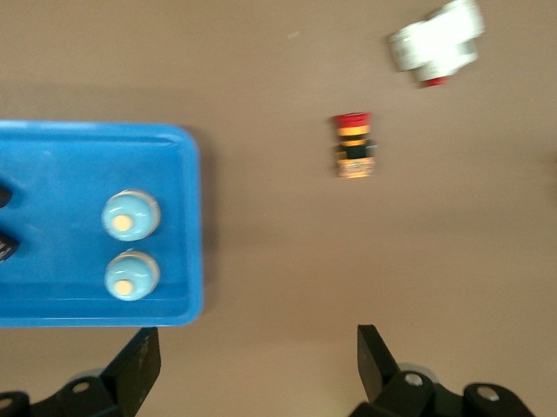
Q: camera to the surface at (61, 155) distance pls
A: Roughly 41.1 centimeters from the viewpoint.
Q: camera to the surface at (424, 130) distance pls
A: Roughly 43.1 centimeters from the viewpoint.
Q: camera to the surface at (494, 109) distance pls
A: Roughly 42.8 centimeters from the viewpoint.
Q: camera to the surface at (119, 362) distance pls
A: Roughly 11.8 centimeters from the viewpoint.
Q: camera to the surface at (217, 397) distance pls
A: Roughly 52.4 centimeters from the viewpoint.
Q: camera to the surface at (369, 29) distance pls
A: Roughly 39.6 centimeters from the viewpoint.
